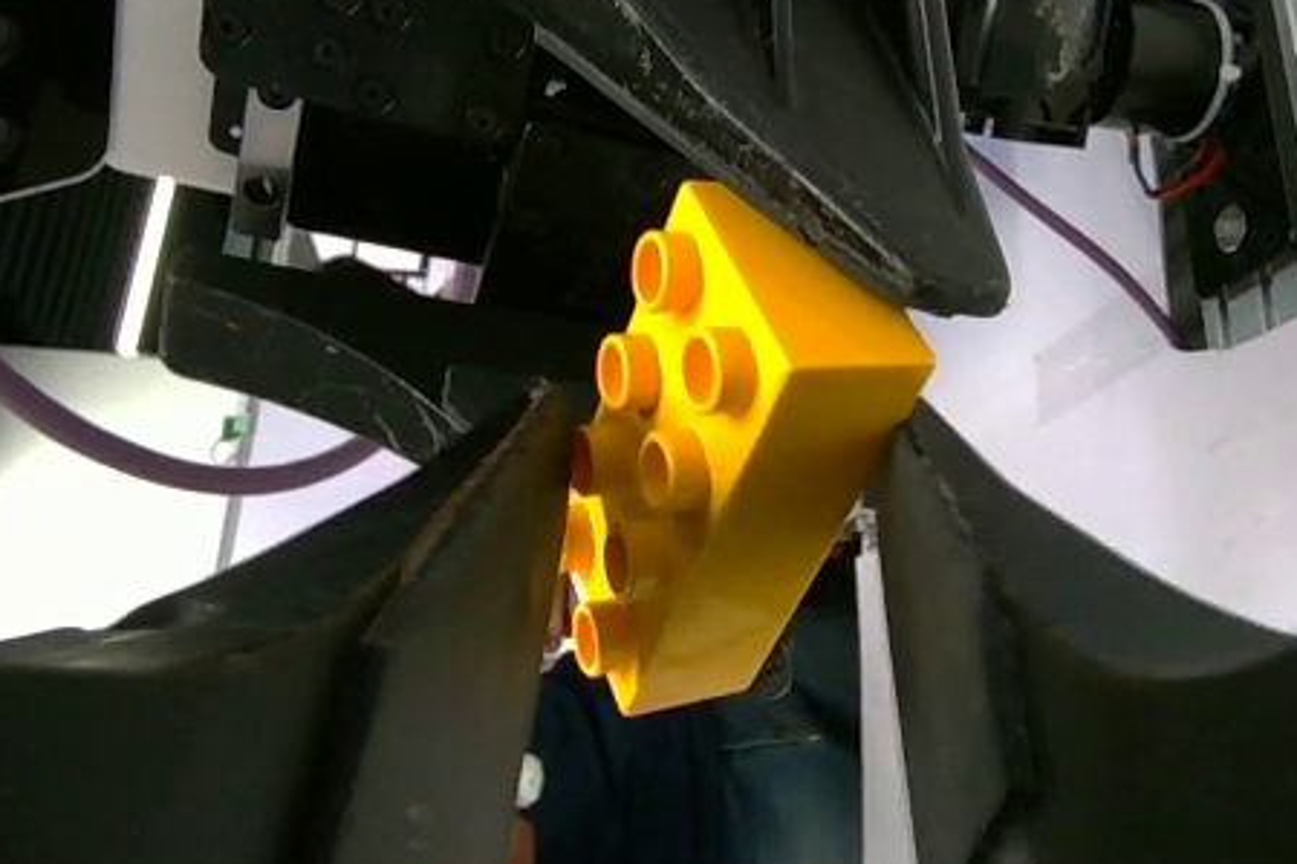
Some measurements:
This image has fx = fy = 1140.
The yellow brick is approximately 3.3cm in width.
